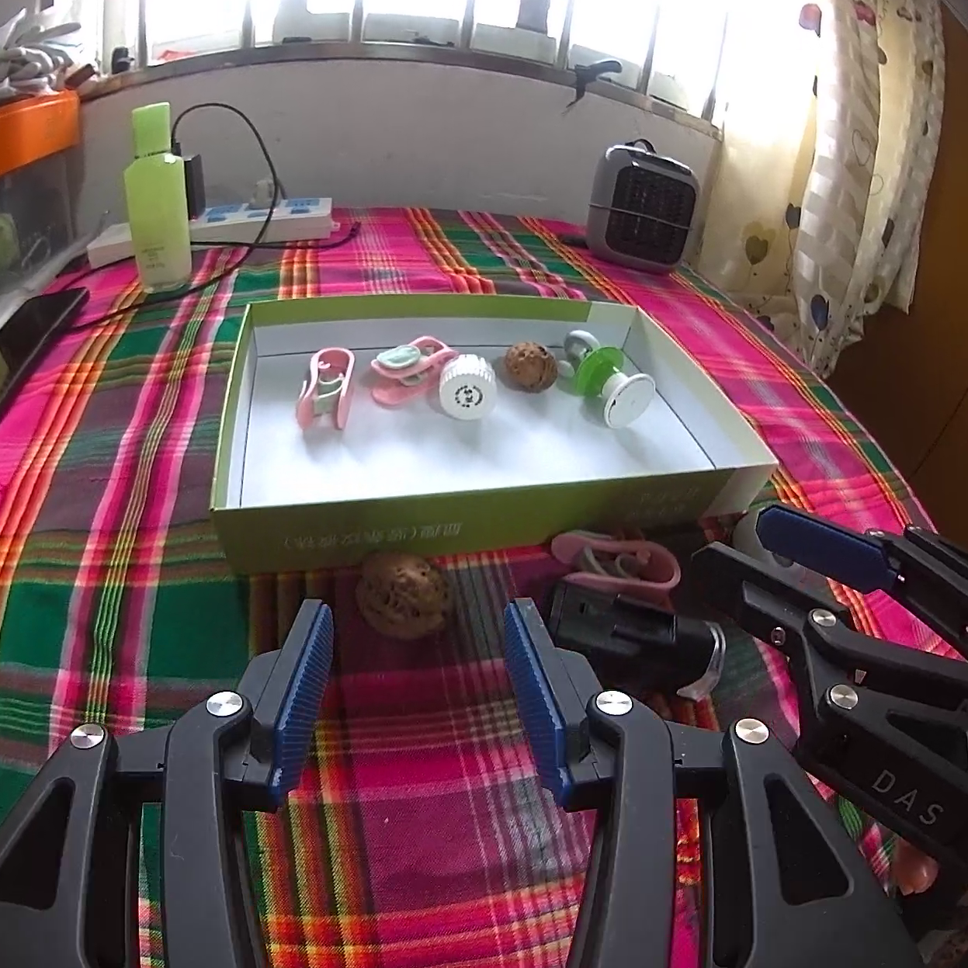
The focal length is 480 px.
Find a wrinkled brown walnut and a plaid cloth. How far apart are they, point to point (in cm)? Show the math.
Wrinkled brown walnut: pixel (401, 591), depth ≈ 13.8 cm
Plaid cloth: pixel (43, 580), depth ≈ 15.0 cm
Difference across the image ≈ 14.9 cm
Depth difference = 15.0 - 13.8 = 1.2 cm
Straight-line distance = sqrt(difference across the image^2 + depth difference^2) = sqrt(14.9^2 + 1.2^2) = 14.9 cm
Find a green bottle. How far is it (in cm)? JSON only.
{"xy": [155, 177], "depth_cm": 25.5}
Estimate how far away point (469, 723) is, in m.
0.136
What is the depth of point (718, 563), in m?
0.117
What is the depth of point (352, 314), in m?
0.249
